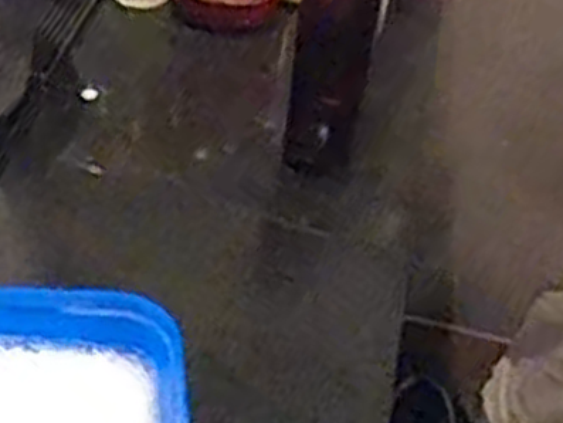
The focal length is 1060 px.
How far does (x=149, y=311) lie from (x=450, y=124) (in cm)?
82.1

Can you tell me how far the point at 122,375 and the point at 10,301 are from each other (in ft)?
0.253

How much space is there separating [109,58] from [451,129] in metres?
0.520

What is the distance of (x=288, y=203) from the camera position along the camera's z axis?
77.6 cm

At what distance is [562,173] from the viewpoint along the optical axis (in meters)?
1.382

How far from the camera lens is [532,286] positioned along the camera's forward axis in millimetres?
1520

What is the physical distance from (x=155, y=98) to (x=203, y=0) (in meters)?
0.113

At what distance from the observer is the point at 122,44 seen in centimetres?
98.3

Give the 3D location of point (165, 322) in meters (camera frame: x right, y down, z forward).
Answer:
(-0.065, 0.062, 0.589)

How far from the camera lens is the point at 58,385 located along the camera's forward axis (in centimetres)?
60.5

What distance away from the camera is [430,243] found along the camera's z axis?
151.4 centimetres

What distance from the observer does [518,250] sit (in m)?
1.494

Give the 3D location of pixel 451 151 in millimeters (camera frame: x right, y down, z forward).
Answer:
(214, -77, 1384)

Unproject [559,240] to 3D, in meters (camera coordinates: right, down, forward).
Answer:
(0.366, 0.038, 1.470)

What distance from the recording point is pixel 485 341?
1588 millimetres

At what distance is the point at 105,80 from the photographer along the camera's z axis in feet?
3.274
